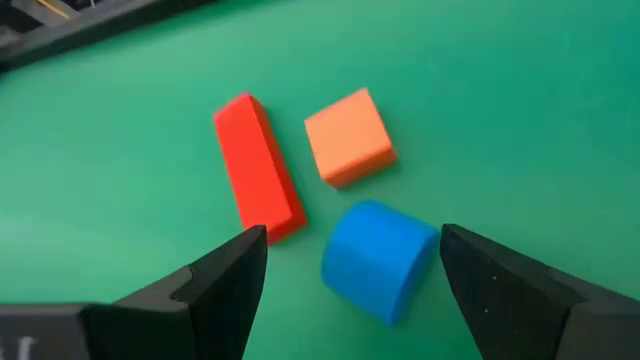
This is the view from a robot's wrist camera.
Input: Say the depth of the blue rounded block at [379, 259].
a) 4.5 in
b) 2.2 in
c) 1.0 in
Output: a) 4.5 in
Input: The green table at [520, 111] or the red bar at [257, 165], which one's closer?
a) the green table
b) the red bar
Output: a) the green table
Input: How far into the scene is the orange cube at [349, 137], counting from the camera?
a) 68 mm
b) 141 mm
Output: b) 141 mm
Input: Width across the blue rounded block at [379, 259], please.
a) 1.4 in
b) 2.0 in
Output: a) 1.4 in
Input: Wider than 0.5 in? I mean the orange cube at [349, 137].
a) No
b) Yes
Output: b) Yes
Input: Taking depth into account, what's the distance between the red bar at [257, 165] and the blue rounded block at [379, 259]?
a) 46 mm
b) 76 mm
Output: b) 76 mm
